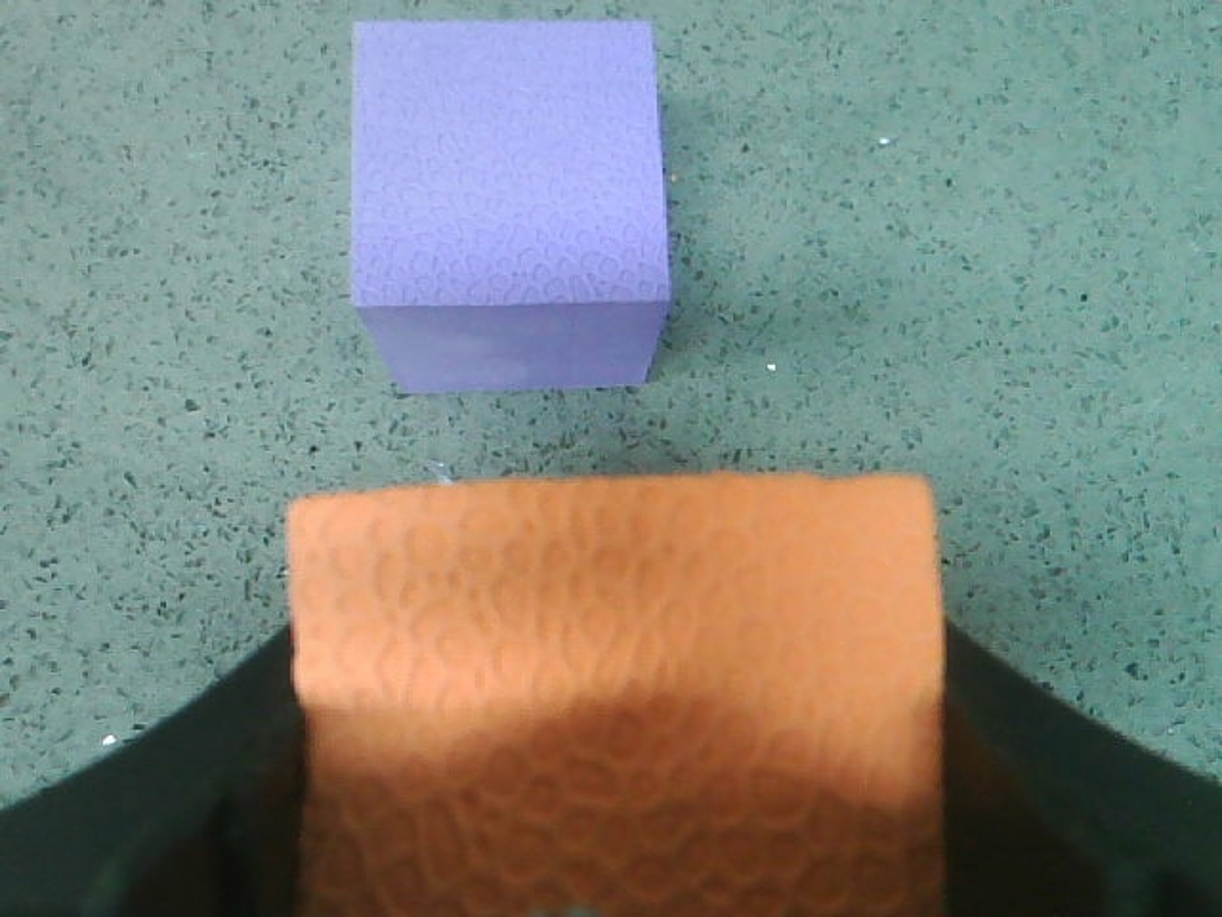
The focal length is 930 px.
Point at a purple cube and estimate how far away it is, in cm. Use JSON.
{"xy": [510, 262], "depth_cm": 17.7}
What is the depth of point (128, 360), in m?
0.23
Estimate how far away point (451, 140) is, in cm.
18.3
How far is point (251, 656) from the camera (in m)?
0.09
